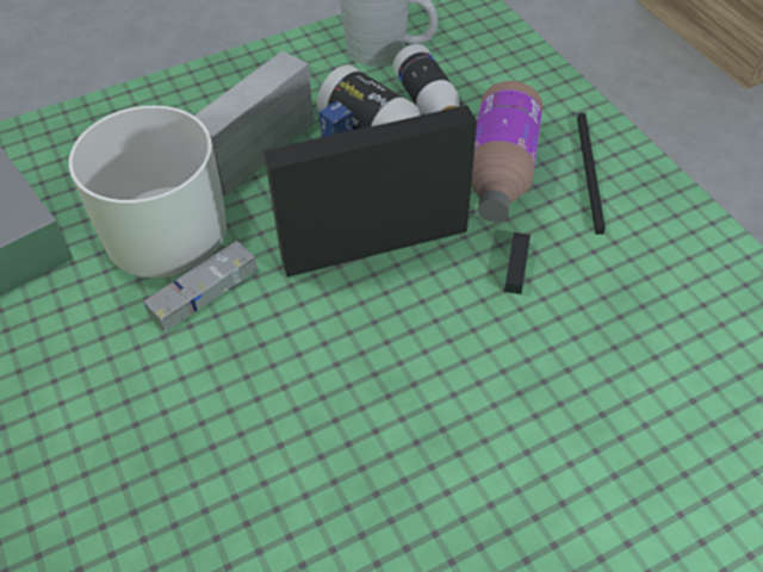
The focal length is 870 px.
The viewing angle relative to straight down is 38 degrees.
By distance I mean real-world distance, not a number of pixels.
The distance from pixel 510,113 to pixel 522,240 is 13.3 cm.
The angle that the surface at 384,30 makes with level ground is 86 degrees.
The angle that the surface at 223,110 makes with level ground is 0 degrees.
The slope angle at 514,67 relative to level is 0 degrees.
